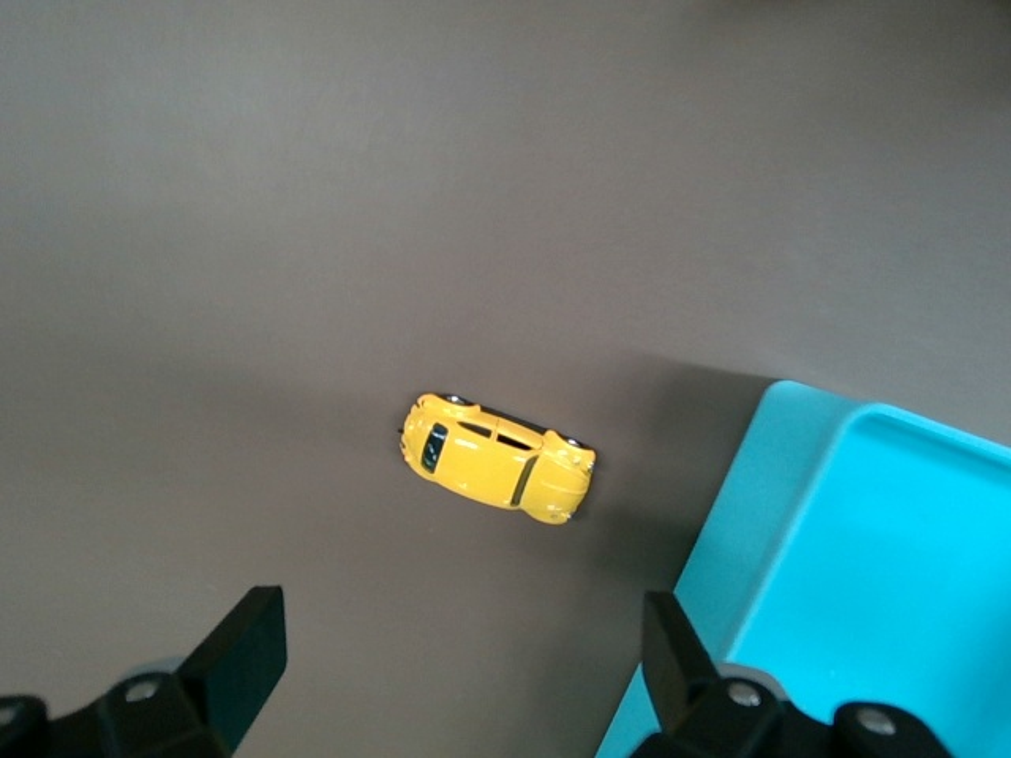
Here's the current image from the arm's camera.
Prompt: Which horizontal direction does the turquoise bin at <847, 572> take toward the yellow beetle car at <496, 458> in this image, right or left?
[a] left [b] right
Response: a

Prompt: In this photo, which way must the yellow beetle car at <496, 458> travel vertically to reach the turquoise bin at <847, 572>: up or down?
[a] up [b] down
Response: b

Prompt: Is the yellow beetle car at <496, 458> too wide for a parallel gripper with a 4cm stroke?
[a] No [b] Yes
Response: b

